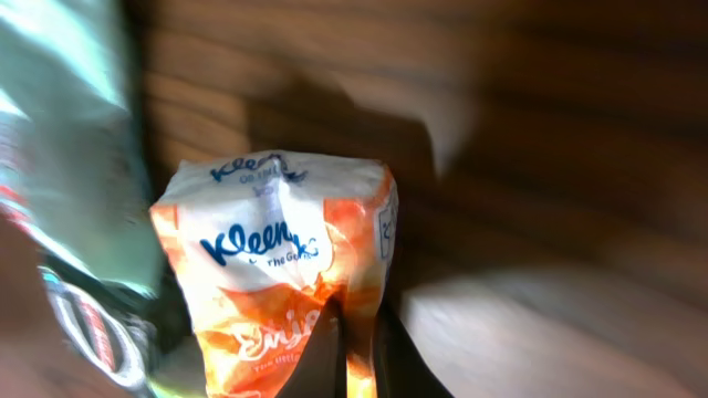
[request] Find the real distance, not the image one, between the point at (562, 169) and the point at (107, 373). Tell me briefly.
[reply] I get 0.200 meters.
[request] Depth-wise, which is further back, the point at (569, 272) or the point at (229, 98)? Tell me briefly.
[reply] That would be the point at (229, 98).
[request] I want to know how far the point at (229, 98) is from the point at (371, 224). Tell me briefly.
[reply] Straight line: 0.056 meters.
